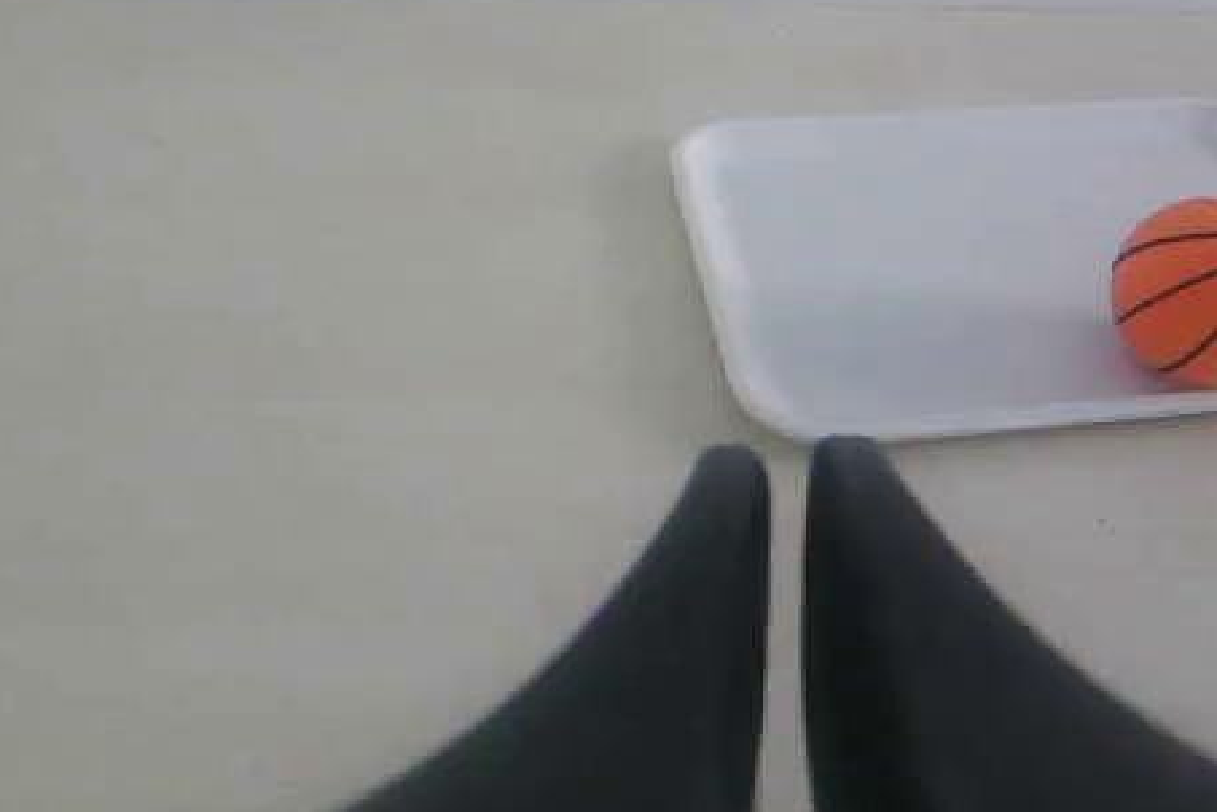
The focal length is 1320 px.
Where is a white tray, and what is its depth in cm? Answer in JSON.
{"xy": [928, 254], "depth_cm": 48.7}
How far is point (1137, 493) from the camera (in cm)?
39.0
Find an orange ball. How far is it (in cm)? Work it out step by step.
Location: (1210, 291)
Edge pixels: (1208, 197), (1208, 388)
Size in the image = 388 − 197 = 191 px
Actual size ≈ 6.0 cm
Depth = focal length × actual size ÷ size in the image = 1320 × 6.0 ÷ 191 = 41.5 cm
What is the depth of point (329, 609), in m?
0.337
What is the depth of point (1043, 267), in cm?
48.4
